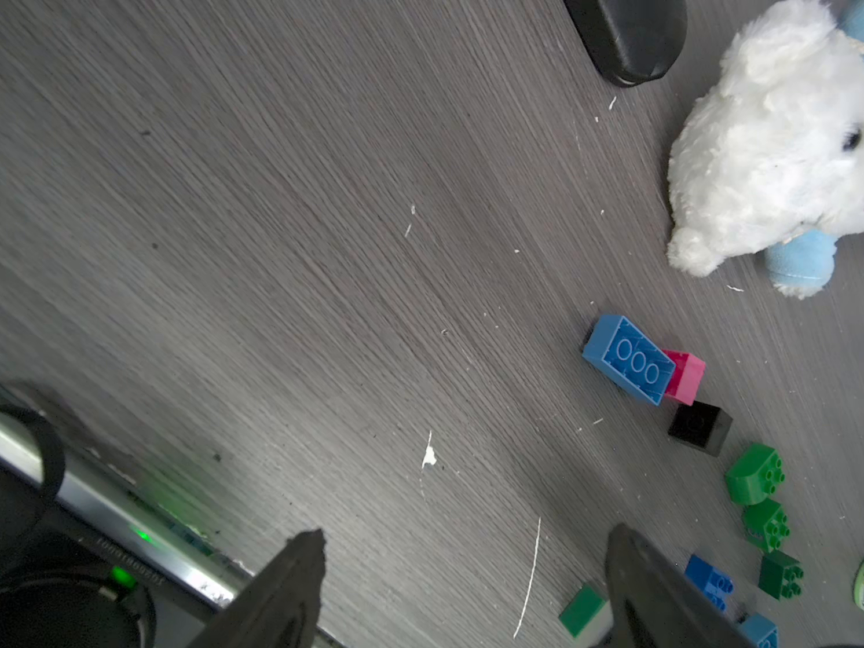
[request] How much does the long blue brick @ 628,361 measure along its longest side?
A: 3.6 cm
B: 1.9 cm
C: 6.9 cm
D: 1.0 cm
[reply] C
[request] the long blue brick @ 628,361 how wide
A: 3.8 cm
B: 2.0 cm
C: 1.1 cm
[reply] A
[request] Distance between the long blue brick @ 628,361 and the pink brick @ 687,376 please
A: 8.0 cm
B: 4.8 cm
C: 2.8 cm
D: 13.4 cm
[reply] B
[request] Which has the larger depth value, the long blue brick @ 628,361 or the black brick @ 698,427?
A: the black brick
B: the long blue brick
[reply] A
